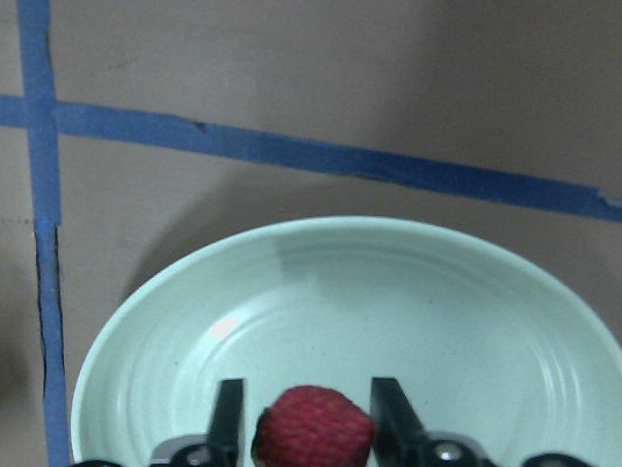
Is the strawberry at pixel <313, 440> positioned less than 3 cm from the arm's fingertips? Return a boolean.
true
